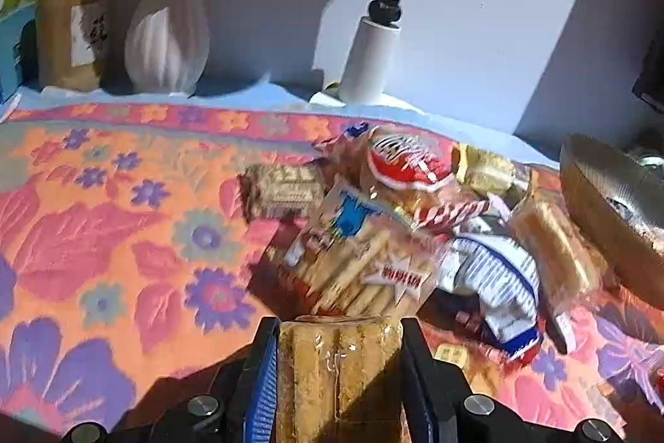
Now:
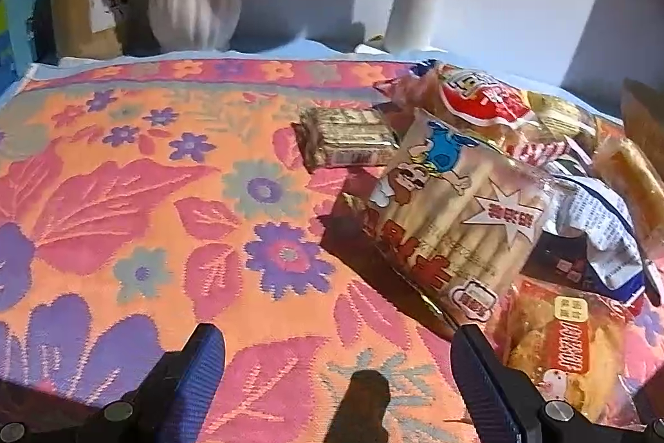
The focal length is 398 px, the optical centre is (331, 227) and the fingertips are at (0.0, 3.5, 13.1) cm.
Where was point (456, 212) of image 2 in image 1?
[354, 272]
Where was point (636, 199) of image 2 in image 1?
[545, 257]
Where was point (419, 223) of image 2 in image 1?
[325, 279]
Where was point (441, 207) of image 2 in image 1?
[344, 267]
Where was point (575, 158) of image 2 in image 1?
[498, 214]
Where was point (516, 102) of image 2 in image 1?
[438, 166]
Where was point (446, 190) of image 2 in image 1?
[349, 253]
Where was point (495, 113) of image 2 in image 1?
[414, 178]
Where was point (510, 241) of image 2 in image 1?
[398, 298]
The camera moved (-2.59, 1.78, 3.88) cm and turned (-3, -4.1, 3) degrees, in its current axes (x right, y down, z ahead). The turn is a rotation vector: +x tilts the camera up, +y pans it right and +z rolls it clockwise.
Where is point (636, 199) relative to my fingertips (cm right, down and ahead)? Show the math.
Same point in image 1: (545, 257)
Lens distortion: too large to triangulate
Estimated depth ≈ 19.5 cm
Right of the camera ≈ 19.1 cm
Down from the camera ≈ -1.7 cm
Offset = (right, down, depth) − fingertips = (19.1, -1.7, 19.5) − (0.0, 3.5, 13.1) = (19.1, -5.2, 6.4) cm
Between the fingers? no
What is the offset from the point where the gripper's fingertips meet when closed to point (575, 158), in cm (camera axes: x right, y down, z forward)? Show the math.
Same point in image 1: (498, 214)
Lens distortion: too large to triangulate
Estimated depth ≈ 24.5 cm
Right of the camera ≈ 17.6 cm
Down from the camera ≈ -5.0 cm
Offset = (right, down, depth) − fingertips = (17.6, -5.0, 24.5) − (0.0, 3.5, 13.1) = (17.6, -8.5, 11.4) cm
Between the fingers? no
